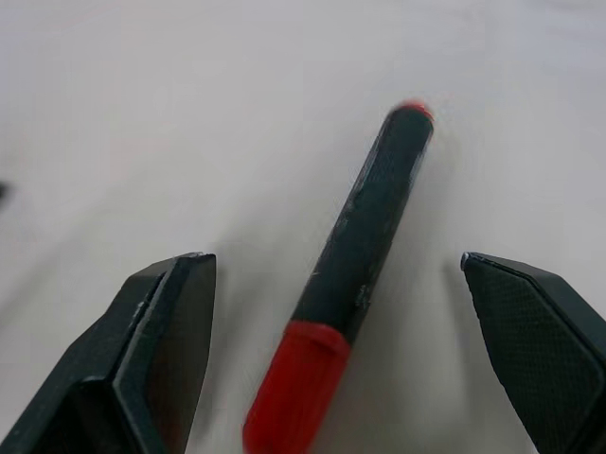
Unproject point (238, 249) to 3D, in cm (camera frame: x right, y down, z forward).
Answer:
(-1.8, 0.6, 10.9)

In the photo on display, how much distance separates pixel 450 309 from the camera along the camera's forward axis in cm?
10.3

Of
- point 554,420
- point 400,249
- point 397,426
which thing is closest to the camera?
point 554,420

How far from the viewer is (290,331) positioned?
0.09 metres

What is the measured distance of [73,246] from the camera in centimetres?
10.6

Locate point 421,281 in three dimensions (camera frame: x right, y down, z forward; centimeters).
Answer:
(3.5, 1.5, 10.7)

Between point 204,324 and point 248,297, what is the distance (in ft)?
0.07

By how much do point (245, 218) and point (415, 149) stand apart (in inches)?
2.18

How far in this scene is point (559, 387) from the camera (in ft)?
0.21

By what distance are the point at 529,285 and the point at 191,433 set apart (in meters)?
0.08

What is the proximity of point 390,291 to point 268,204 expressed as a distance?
4.5 centimetres

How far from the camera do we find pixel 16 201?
4.47 inches

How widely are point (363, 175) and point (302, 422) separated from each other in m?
0.07

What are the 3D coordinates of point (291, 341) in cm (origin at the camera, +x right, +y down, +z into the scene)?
(-0.2, 2.5, 8.3)

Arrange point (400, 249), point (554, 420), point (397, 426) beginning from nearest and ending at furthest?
1. point (554, 420)
2. point (397, 426)
3. point (400, 249)

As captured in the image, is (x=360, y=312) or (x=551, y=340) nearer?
(x=551, y=340)

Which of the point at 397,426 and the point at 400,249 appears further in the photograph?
the point at 400,249

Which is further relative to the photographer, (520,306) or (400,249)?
(400,249)

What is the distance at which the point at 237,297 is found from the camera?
102 millimetres

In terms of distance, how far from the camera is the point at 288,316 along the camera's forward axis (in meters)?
0.10

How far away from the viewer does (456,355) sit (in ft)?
0.32

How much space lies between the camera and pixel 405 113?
0.12 m

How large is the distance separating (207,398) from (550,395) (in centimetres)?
7.1
